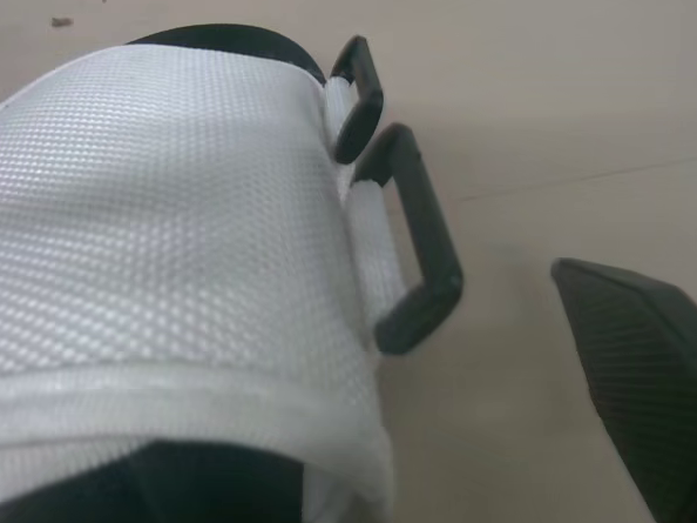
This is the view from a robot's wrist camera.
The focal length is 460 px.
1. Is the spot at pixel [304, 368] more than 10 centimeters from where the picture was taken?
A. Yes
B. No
B
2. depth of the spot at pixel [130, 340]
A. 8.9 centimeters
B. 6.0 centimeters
B
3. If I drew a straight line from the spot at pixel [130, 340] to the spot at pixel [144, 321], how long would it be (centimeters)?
0.3 centimeters
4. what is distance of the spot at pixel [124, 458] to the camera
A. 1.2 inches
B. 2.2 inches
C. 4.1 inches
B
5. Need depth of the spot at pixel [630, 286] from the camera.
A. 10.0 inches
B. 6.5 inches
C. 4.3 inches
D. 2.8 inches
D
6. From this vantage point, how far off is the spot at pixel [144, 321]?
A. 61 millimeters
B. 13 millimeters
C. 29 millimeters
A
